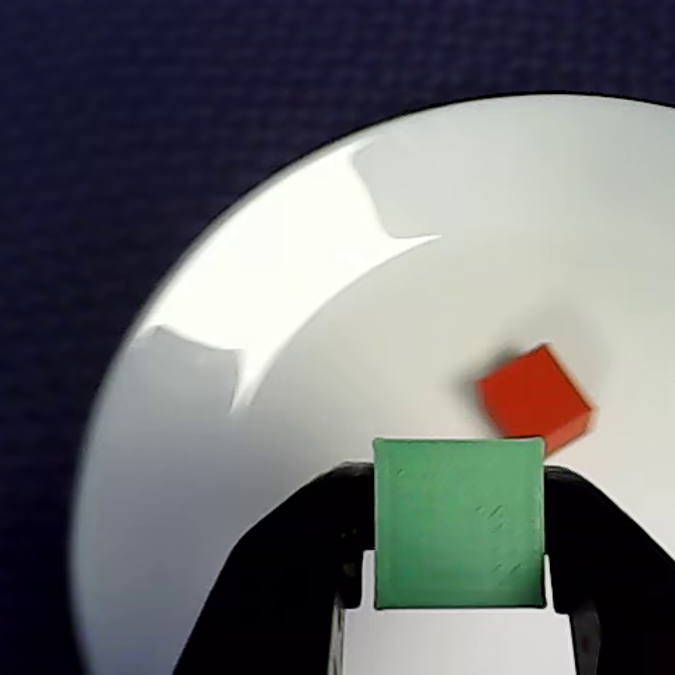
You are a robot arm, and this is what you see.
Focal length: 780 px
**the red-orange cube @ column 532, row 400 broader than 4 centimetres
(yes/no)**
no

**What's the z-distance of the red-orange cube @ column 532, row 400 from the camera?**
Close to 20.2 centimetres.

